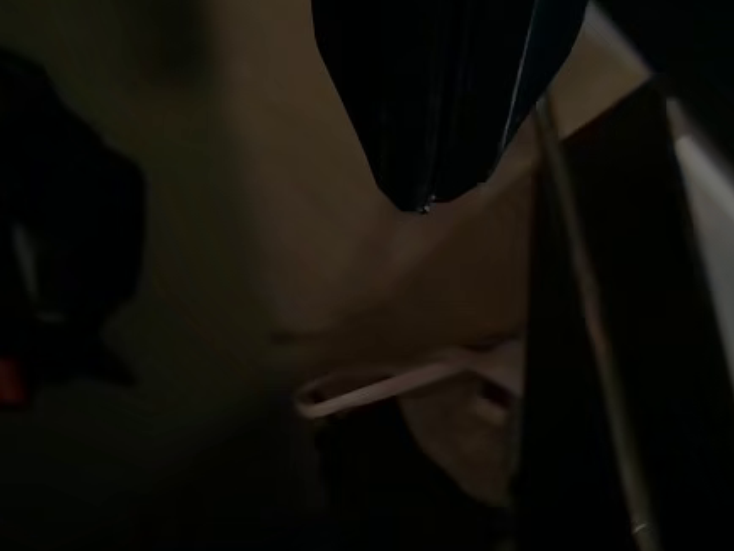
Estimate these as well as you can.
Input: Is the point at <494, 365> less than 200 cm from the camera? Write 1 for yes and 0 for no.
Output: 1
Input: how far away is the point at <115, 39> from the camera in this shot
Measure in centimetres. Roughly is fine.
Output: The point at <115, 39> sits about 87 cm away.
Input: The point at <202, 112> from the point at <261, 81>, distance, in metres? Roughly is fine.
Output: Best guess: 0.10 m.
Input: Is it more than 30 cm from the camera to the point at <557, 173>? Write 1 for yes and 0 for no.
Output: 1
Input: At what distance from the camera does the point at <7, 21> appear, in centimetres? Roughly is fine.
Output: Estimated at 89 cm.
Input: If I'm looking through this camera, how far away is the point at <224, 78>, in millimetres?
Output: 876 mm.
